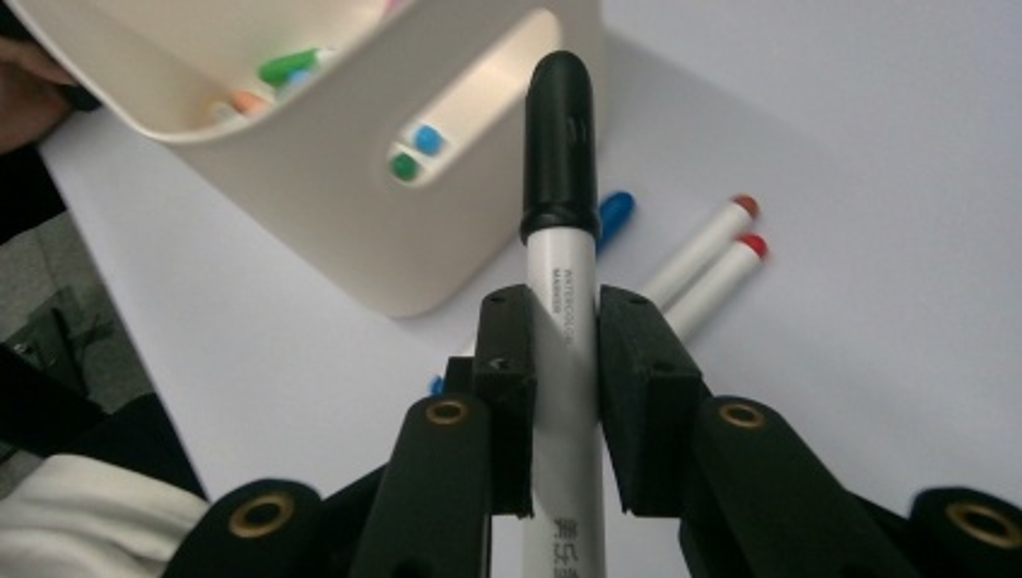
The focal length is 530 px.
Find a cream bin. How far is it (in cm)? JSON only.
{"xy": [365, 229], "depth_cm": 19.0}
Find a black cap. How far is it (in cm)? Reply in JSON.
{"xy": [560, 181], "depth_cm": 10.4}
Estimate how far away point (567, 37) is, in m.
0.202
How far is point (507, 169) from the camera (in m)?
0.226
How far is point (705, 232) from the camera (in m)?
0.241
